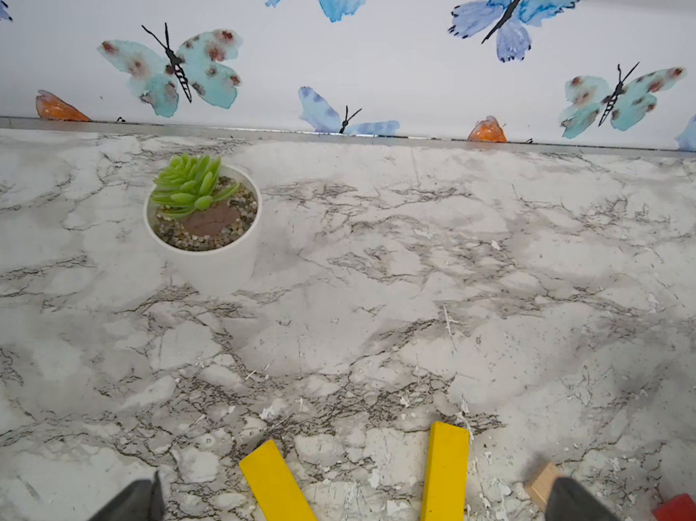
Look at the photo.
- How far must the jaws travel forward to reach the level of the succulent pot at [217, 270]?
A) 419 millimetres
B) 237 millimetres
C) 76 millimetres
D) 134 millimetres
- B
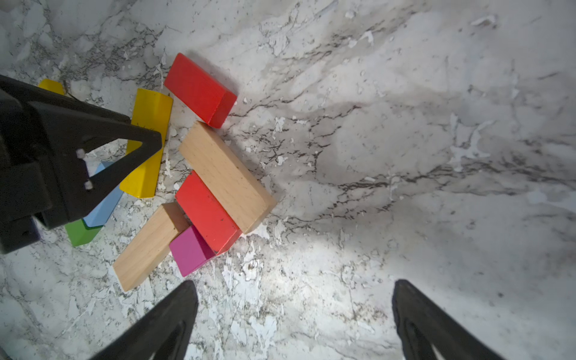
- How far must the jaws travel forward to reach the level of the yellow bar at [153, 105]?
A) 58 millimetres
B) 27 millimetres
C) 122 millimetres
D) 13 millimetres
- C
